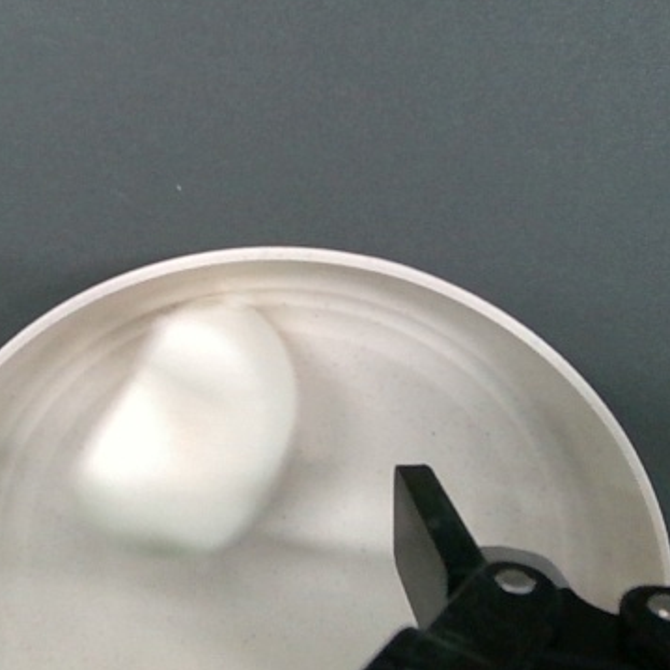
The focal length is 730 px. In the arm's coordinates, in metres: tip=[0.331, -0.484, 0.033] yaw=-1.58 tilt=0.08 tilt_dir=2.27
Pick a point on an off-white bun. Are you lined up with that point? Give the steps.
Off-white bun: pixel (189, 430)
Going straight down, the gripper lands at: (199, 461)
Offset right in the picture ≈ -0.002 m
Offset up in the picture ≈ 0.009 m
Picture right, in the arm's axes = (cos(yaw), sin(yaw)) = (cos(-1.58), sin(-1.58)) = (-0.009, -1.000)
Picture up, in the arm's axes = (-sin(yaw), cos(yaw)) = (1.000, -0.009)
Move = offset right × picture right + offset up × picture up = -0.002 × (-0.009, -1.000) + 0.009 × (1.000, -0.009) = (0.009, 0.002) m
Goal = tip + move = (0.331, -0.484) + (0.009, 0.002) = (0.340, -0.482) m
Length of the move = √(0.009² + 0.002²) = 0.009 m
Lined up (within 0.02 m)? 0.009 < 0.02, so yes
